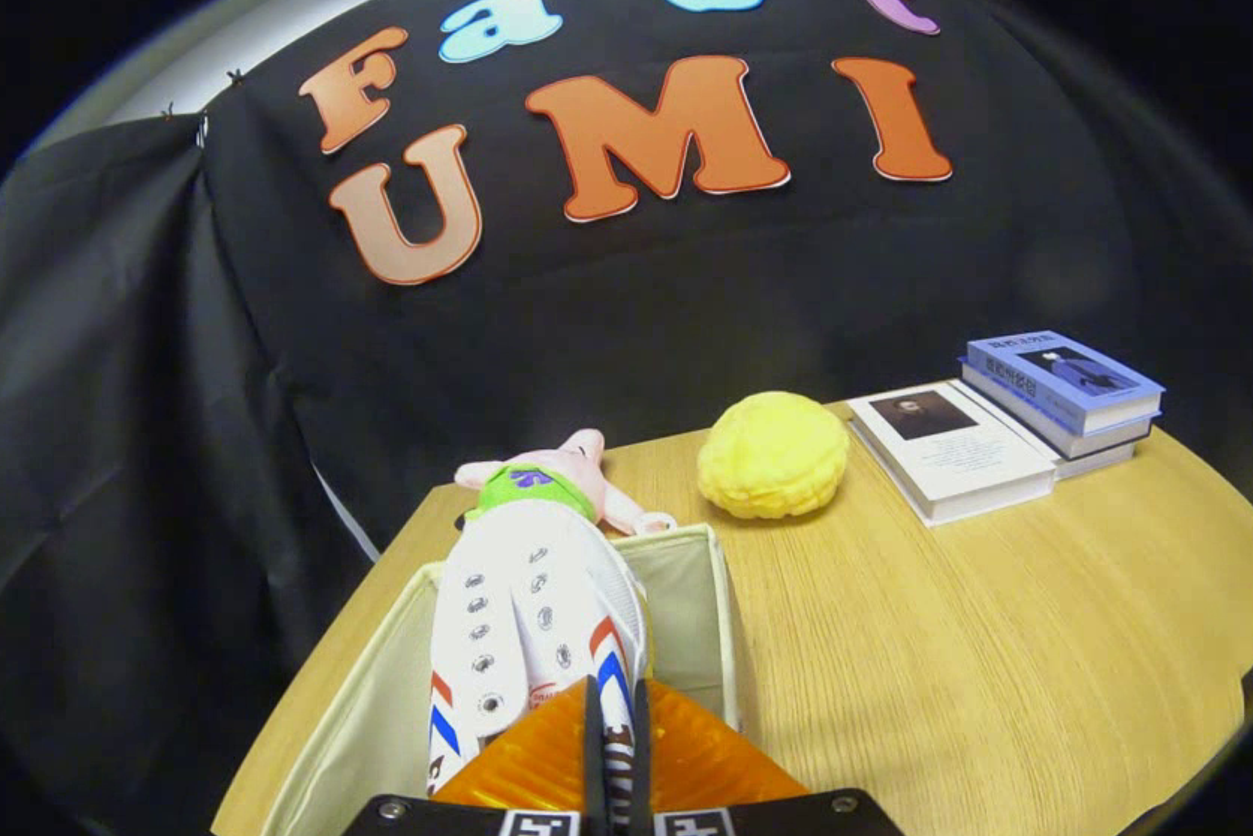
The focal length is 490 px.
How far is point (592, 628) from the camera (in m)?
0.150
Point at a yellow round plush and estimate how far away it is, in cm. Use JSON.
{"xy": [774, 447], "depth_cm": 44.9}
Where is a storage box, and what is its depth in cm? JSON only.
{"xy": [361, 758], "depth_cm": 18.9}
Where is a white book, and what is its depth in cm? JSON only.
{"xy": [967, 466], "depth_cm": 40.5}
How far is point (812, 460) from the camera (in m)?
0.439
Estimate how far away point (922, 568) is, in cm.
36.1
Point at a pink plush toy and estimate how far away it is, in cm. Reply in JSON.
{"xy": [548, 474], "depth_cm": 50.7}
